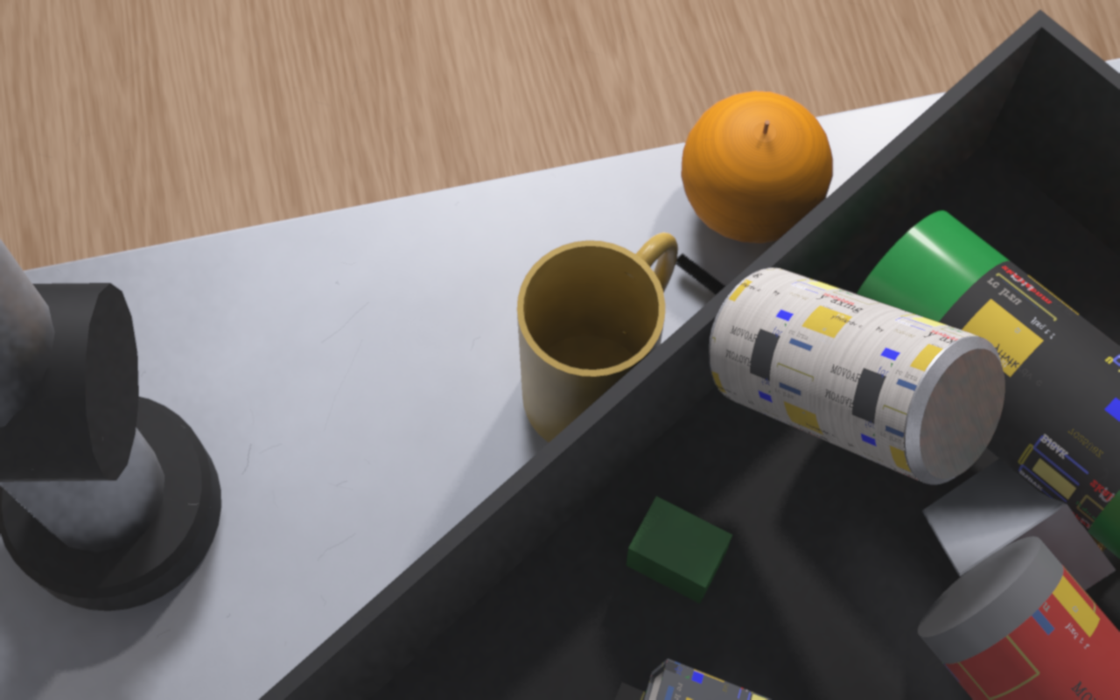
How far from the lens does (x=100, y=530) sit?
2.494ft

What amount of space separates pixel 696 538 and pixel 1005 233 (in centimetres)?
26.1

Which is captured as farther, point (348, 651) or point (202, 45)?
point (202, 45)

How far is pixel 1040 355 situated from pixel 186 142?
3.825 feet

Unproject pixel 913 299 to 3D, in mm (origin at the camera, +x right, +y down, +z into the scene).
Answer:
(166, -24, 751)

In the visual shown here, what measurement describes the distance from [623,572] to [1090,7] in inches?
47.09

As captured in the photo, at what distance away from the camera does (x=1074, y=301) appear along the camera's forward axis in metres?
0.874

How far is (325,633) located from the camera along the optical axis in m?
0.807

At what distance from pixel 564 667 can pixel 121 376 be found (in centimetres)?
26.9

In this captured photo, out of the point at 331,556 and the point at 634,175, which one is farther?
the point at 634,175

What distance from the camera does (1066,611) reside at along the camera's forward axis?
0.671 m

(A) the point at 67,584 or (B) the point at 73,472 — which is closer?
(B) the point at 73,472

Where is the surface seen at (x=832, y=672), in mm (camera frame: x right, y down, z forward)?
(136, 161, 797)

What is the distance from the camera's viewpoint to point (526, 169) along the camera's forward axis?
1.680 meters

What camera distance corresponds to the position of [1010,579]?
0.674 meters

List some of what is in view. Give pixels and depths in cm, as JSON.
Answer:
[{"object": "mug", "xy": [588, 324], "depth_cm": 85.1}]

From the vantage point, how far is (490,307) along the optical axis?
876mm

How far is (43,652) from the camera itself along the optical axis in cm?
80.4
